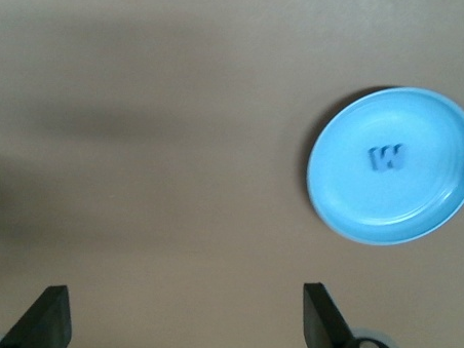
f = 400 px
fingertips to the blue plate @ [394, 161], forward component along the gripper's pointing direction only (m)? Looks like 0.309 m.
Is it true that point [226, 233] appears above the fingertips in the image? Yes.
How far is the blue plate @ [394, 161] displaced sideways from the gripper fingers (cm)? For the blue plate @ [394, 161]: 23.0 cm to the right.
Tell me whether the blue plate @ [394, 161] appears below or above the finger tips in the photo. In the photo, the blue plate @ [394, 161] is above the finger tips.
